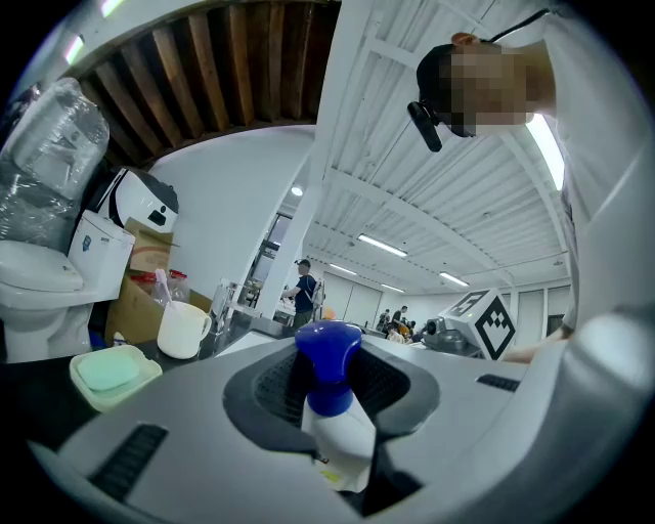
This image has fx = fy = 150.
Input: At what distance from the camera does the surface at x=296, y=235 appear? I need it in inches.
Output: Roughly 82.1 inches.
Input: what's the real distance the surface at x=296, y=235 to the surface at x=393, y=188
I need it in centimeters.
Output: 159.0 centimeters
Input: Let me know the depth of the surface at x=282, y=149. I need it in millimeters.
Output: It's about 1374 millimeters away.
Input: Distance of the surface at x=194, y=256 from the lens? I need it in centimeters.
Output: 100.0 centimeters from the camera.
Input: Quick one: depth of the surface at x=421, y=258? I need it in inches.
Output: 145.2 inches.
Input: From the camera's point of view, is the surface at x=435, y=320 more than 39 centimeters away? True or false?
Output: False.
